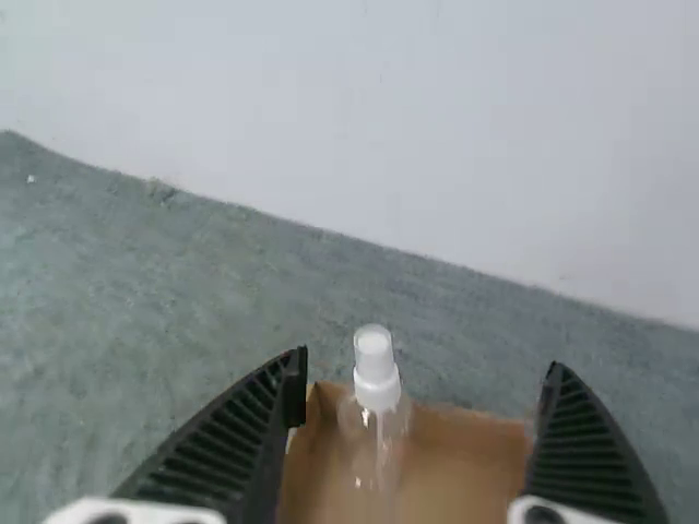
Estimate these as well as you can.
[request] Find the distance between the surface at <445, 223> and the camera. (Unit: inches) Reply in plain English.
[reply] The camera is separated from the surface at <445, 223> by 21.9 in.
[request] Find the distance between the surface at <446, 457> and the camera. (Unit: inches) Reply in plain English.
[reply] The camera is separated from the surface at <446, 457> by 14.5 in.
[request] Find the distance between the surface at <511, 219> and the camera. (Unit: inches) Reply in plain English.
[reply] The camera is separated from the surface at <511, 219> by 20.4 in.
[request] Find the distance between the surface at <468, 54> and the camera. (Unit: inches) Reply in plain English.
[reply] The camera is separated from the surface at <468, 54> by 16.5 in.
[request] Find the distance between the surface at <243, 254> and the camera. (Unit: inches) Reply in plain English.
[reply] The camera is separated from the surface at <243, 254> by 22.0 in.
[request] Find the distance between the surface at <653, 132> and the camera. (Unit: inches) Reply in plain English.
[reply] The camera is separated from the surface at <653, 132> by 15.9 in.
